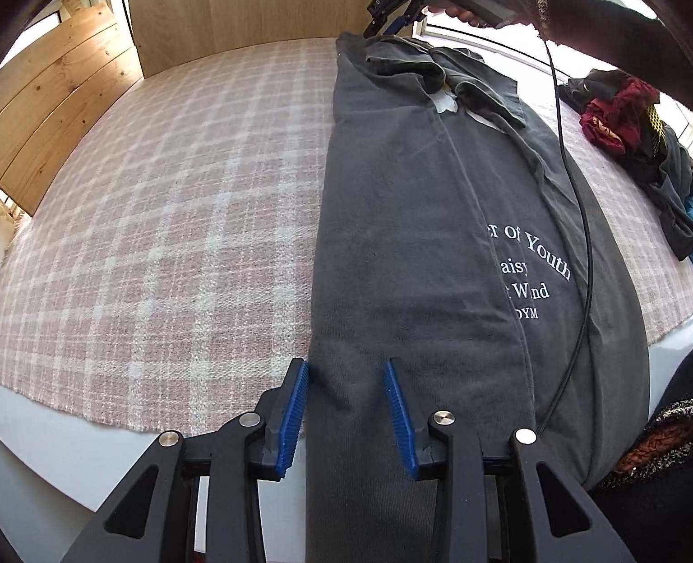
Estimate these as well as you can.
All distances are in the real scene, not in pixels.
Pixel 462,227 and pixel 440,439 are 13.2 centimetres apart.
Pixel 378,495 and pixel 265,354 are 9.0 centimetres apart.
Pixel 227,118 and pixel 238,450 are 28.7 centimetres apart.
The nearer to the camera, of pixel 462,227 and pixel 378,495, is pixel 378,495.
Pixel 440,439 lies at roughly 7.0 centimetres from the camera.
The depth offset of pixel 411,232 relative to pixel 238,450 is 9.9 centimetres.
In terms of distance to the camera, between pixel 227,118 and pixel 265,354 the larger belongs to pixel 227,118.
